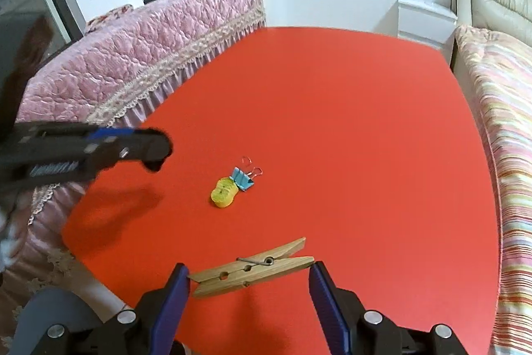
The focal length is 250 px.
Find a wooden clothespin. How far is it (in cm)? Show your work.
Position in the image: (269, 265)
Endpoints: (247, 257), (255, 283)
Size in pixels = √((255 − 247)² + (283 − 257)²) = 27 px
Real size ≈ 1.3 cm
Depth = focal length × real size / size in pixels = 250 × 1.3 / 27 = 12.0 cm
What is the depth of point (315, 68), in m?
0.399
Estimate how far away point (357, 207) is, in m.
0.227
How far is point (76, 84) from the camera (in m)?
0.302
